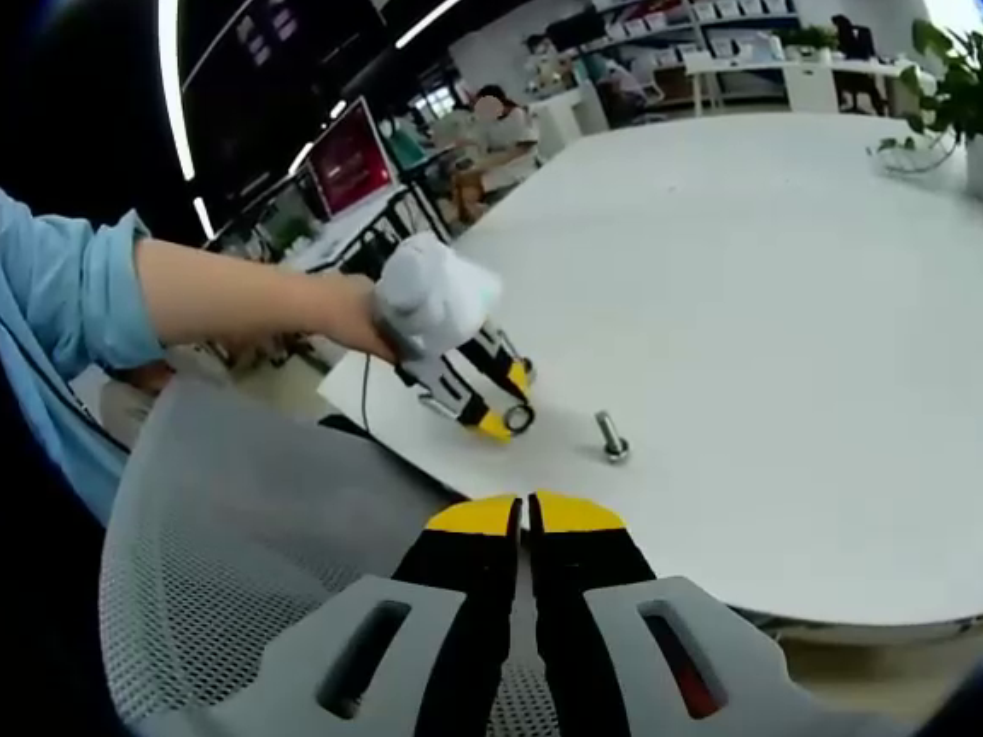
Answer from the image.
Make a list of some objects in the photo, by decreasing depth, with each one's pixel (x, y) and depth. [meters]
white desk: [567, 116], 3.205 m
white desk: [340, 231], 0.787 m
red display screen: [348, 162], 0.780 m
silver metal bolt: [616, 449], 0.262 m

